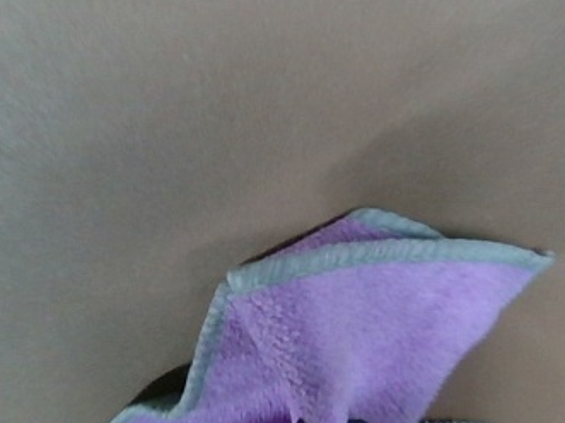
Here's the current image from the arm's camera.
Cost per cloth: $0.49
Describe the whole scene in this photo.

A soft, fuzzy cloth with stitched edging lies folded at the bottom of the view. It rests on a plain, smooth surface that fills the rest of the photo. The image is slightly blurry, with soft shadows around the cloth.

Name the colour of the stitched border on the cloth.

Pale grey-blue

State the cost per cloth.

The cost per cloth is $0.49.

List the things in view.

A purple cloth, a plain brownish-grey surface

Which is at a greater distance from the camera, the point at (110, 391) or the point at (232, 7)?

point at (110, 391)

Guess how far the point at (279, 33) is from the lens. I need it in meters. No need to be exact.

0.17

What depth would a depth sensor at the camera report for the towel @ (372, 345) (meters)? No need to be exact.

0.16

